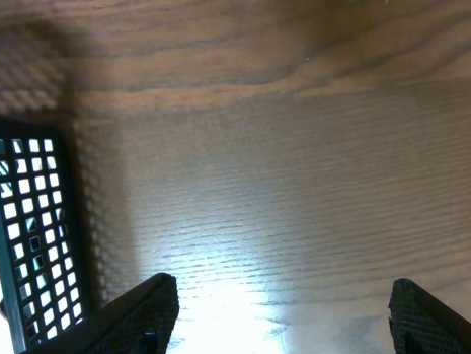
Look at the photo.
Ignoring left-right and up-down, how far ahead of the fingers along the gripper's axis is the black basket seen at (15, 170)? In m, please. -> Around 0.105 m
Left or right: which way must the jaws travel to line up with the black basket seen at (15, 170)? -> Left
